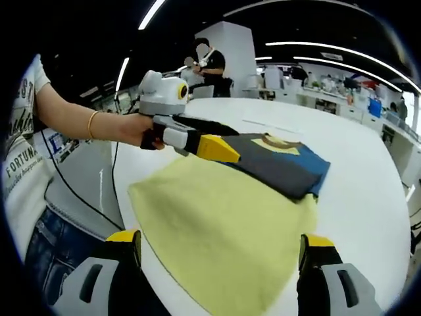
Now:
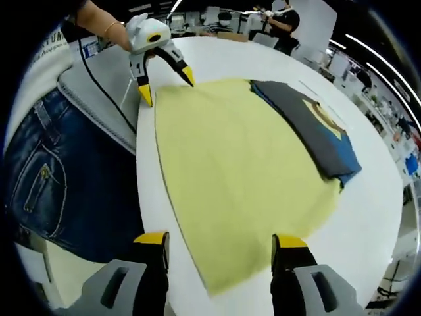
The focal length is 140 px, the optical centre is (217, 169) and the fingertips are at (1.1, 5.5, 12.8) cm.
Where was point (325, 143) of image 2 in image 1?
[285, 167]
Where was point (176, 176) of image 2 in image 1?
[172, 260]
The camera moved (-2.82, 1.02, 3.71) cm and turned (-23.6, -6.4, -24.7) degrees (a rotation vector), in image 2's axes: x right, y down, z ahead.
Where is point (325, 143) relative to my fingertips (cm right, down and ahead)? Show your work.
Match in image 1: (285, 167)
Lens distortion: too large to triangulate
Depth by eye ≈ 21.1 cm
Right of the camera ≈ 21.2 cm
Down from the camera ≈ -5.2 cm
From the fingertips = (right, down, depth) - fingertips = (21.2, -5.2, 21.1) - (1.1, 5.5, 12.8) = (20.1, -10.7, 8.3) cm
Between the fingers? no
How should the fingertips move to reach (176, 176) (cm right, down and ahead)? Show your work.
Match in image 1: (172, 260)
Lens distortion: too large to triangulate
Depth by eye ≈ 16.0 cm
Right of the camera ≈ -4.9 cm
Down from the camera ≈ 0.8 cm
From the fingertips = (right, down, depth) - fingertips = (-4.9, 0.8, 16.0) - (1.1, 5.5, 12.8) = (-6.0, -4.7, 3.2) cm
Between the fingers? no
